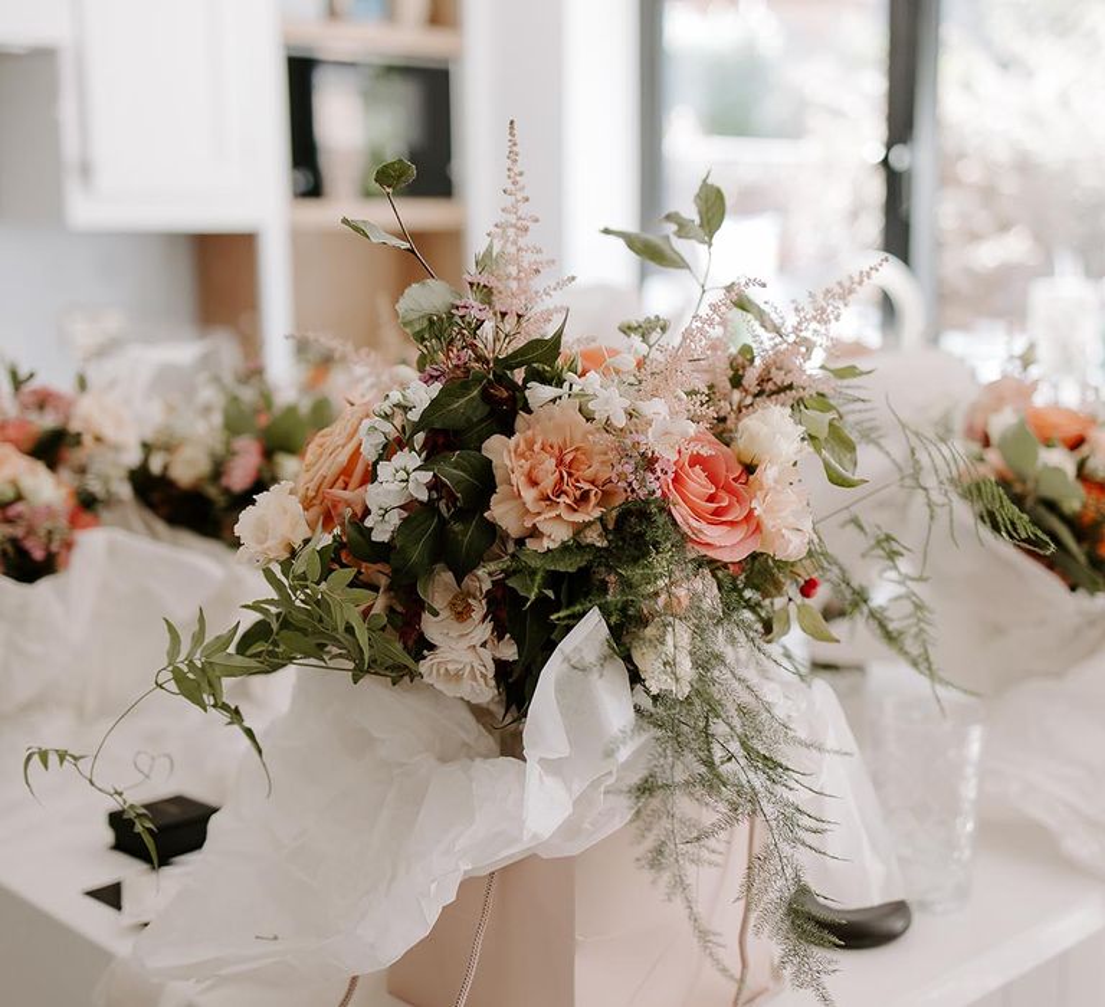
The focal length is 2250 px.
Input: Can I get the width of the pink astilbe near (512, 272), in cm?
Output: 5.4 centimetres
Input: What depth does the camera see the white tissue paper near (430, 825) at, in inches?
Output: 45.0 inches
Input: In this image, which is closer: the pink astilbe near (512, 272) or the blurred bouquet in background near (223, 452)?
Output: the pink astilbe
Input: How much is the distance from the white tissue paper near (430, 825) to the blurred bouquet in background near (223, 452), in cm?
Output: 89.1 centimetres
